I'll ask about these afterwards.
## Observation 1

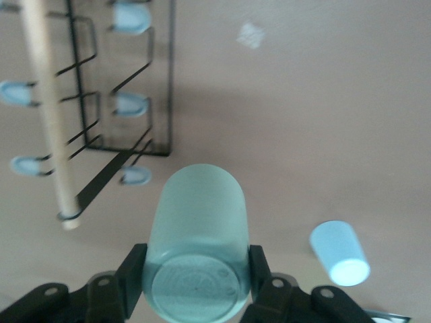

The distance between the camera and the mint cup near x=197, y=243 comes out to 5.1 in.
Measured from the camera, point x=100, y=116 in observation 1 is 15.2 in away.
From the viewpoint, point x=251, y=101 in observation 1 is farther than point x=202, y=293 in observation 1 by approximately 9.2 in.
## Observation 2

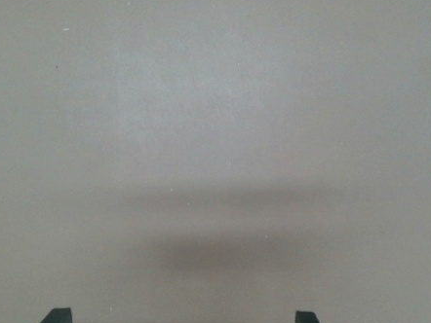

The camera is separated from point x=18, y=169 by 21.0 in.
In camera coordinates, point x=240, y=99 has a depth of 21.1 in.
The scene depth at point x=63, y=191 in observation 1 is 9.2 in.
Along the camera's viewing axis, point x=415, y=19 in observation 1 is 12.5 in out.
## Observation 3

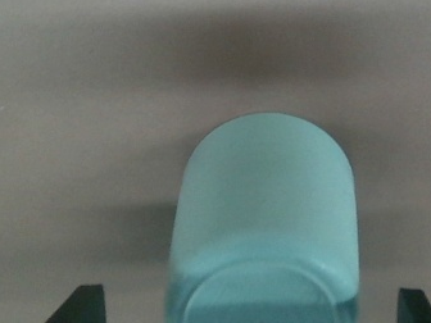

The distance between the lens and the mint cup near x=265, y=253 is 5.4 in.
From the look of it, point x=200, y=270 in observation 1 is 5.2 in from the camera.
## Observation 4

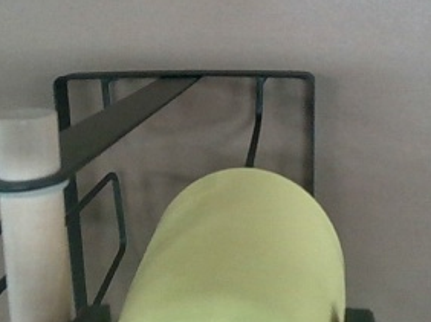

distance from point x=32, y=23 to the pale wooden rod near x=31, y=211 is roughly 7.4 in
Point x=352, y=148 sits 11.7 in from the camera.
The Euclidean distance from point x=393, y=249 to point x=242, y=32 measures 5.4 in.
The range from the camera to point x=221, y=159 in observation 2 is 21.3 in.
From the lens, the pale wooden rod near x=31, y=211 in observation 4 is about 5.8 in away.
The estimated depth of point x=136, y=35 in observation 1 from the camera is 13.3 in.
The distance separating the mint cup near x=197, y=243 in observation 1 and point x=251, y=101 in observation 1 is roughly 10.9 in.
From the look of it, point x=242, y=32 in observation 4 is 11.4 in from the camera.
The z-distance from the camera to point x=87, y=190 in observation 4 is 12.9 in.
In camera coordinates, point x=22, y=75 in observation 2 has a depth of 20.6 in.
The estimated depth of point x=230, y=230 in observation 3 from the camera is 5.6 in.
